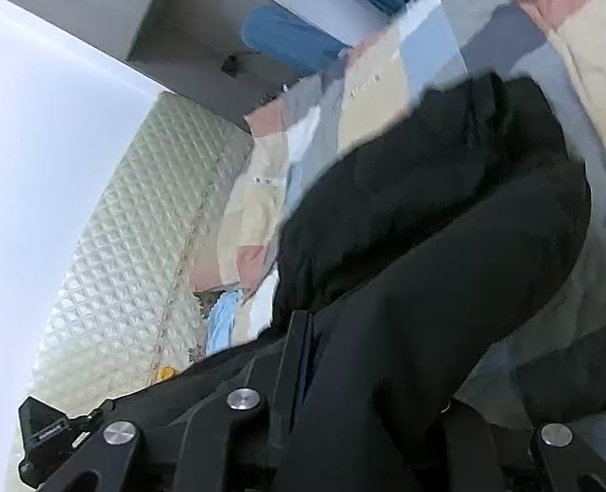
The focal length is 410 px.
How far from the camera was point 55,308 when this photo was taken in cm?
106.7

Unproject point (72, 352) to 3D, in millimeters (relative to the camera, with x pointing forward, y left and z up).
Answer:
(1048, 692, -325)

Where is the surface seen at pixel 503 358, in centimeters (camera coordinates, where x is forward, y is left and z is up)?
(37.0, -20.3, -11.9)

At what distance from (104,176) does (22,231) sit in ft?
1.288

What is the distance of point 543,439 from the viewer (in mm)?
65

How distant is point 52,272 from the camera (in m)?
1.184

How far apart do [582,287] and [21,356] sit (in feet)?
4.603

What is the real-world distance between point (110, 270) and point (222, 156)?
0.659m

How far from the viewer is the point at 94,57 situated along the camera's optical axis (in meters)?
1.496

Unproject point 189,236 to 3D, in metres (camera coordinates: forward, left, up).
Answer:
(1.400, 0.403, 0.030)

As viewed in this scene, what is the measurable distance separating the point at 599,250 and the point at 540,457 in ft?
1.171

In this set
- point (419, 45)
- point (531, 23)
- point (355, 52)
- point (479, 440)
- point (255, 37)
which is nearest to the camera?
point (479, 440)

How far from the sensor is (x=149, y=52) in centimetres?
160.8

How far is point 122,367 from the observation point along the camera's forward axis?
3.664 ft

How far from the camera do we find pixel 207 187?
4.962ft

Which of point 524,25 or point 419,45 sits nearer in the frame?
point 524,25

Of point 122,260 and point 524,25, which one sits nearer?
point 524,25

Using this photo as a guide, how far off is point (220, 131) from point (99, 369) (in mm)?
1058

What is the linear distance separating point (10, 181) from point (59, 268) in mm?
385

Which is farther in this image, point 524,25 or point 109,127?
point 109,127

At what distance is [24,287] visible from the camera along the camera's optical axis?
1.112 meters

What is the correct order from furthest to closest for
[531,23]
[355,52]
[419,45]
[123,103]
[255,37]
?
[123,103], [255,37], [355,52], [419,45], [531,23]

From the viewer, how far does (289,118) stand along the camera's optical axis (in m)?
1.364
